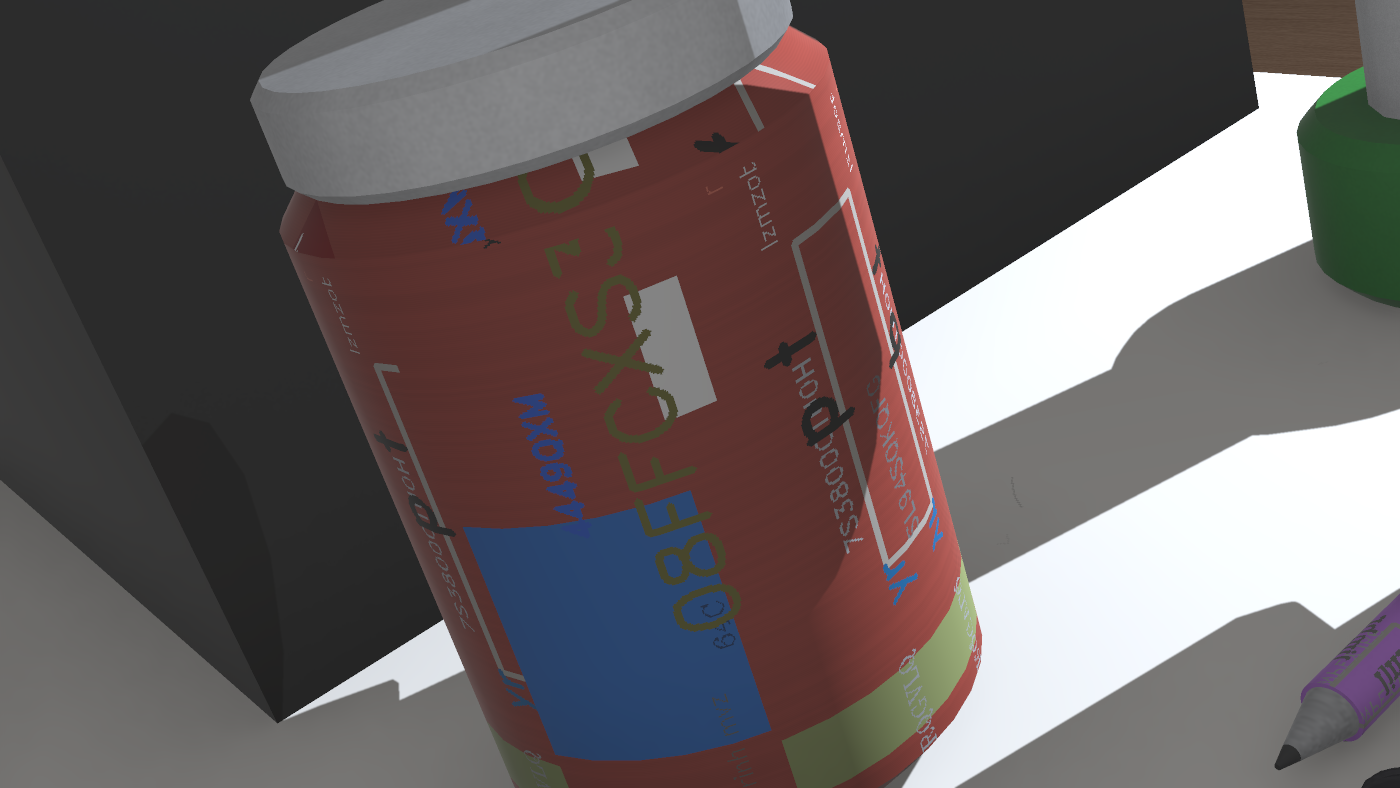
The spot at (1294, 758) is how far from the jar located at (632, 382)? ~0.101 m
How far away does the spot at (172, 95) sit from the point where this was shot? ~0.283 m
From this vantage point, how far off is the spot at (1294, 758)? ~0.223 m
Let me know the depth of the jar located at (632, 382). ~0.208 m
State how much farther from the camera the spot at (49, 509) is than the spot at (817, 313). ~0.208 m
Depth to the spot at (1391, 27), please. ~0.317 m
Tell me which of the spot at (971, 26) and the spot at (652, 722) sits nearer to the lens. The spot at (652, 722)
